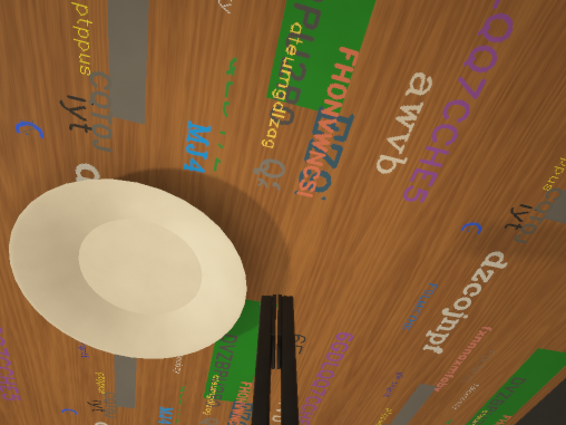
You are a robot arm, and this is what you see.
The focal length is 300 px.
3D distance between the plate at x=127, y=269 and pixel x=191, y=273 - 1.7 inches.
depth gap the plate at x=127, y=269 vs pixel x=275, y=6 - 2.6 inches.
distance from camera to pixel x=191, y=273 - 8.4 inches.
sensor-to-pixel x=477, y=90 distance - 6.5 inches.
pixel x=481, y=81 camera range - 6.4 inches.
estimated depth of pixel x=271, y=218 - 7.8 inches.
